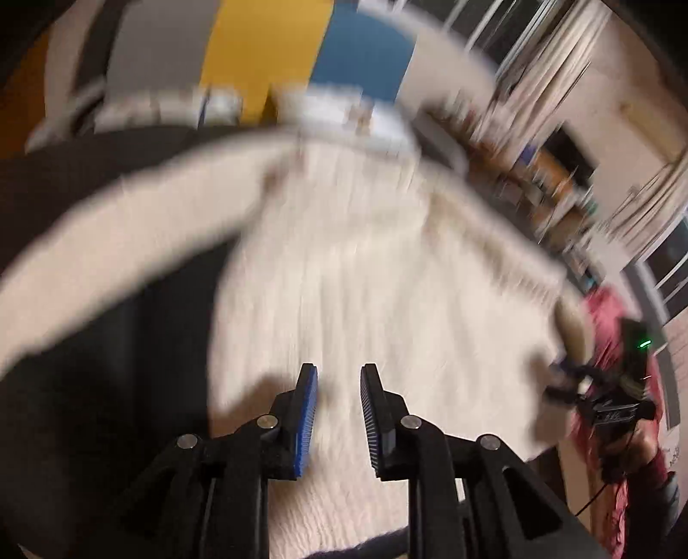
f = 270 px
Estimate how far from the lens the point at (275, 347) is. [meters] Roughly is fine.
About 0.16m

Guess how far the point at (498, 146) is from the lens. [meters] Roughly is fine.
About 1.12m

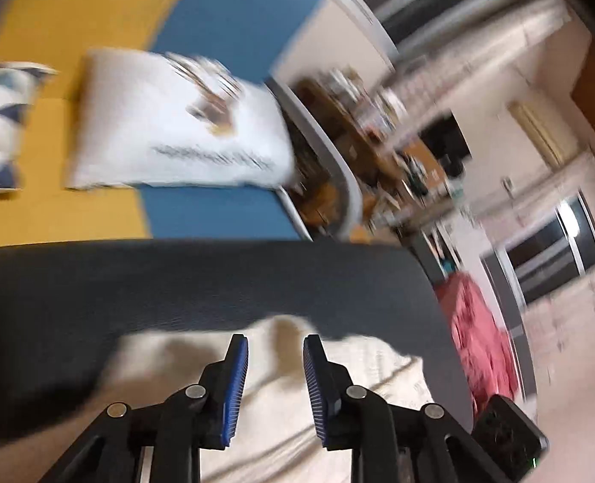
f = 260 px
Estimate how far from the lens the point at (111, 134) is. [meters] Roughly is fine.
About 0.32m

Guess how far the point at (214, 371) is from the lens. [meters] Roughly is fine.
About 0.08m

